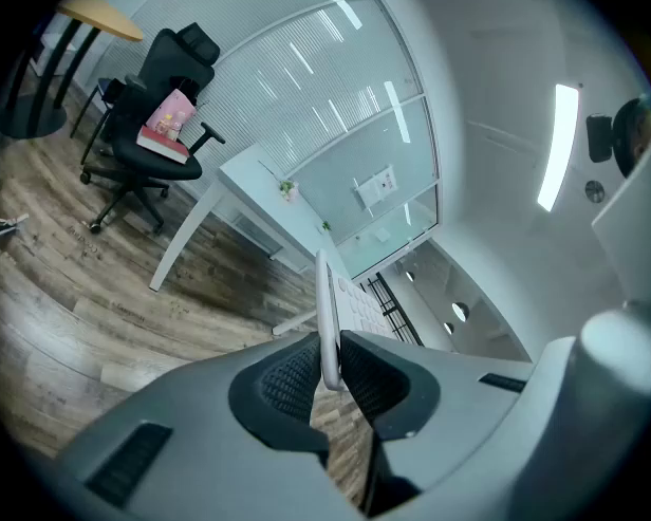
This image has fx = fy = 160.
the surface at x=410, y=155 depth from viewpoint = 154.8cm.
larger camera distance the calculator or the surface at x=240, y=134 = The surface at x=240, y=134.
farther of the surface at x=191, y=242 and the surface at x=267, y=287 = The surface at x=267, y=287.
